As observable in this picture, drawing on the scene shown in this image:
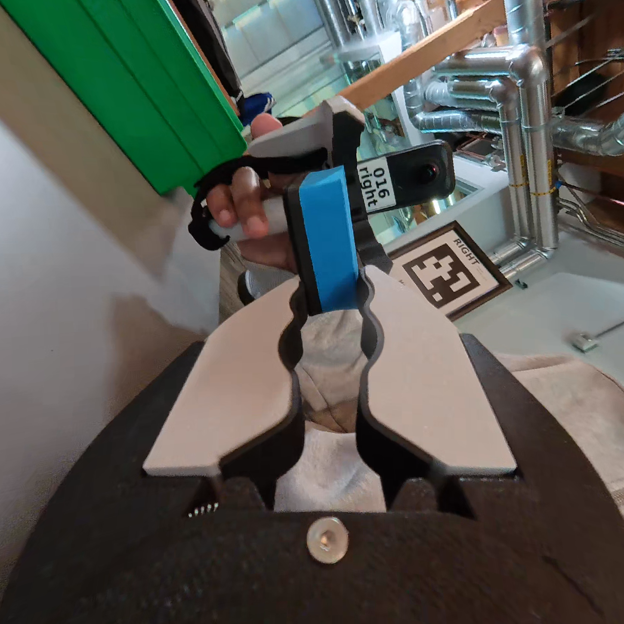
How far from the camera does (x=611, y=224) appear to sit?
285.2 centimetres

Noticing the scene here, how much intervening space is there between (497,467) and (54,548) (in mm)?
73

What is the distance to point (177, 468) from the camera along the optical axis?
0.066 metres

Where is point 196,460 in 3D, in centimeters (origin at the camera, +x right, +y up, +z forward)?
(-2.1, -2.8, 6.7)

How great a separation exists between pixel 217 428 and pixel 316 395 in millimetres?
345

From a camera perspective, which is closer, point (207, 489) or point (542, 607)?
point (542, 607)

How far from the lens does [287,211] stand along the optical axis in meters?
0.119

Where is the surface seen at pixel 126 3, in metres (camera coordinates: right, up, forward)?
(-0.141, 0.235, 0.269)

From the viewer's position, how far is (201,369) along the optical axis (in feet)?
0.284

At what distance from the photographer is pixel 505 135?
2541 mm

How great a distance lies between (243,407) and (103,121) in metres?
0.348

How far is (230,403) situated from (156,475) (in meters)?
0.019

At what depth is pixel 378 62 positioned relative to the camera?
14.127ft

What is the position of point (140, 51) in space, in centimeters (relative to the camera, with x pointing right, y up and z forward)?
(-13.9, 21.1, 28.7)

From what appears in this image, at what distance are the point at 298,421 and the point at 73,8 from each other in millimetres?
365

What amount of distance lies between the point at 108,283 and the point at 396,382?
0.617 feet

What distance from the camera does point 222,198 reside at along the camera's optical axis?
240 millimetres

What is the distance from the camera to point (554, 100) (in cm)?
259.6

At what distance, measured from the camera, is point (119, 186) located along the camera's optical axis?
0.942 ft
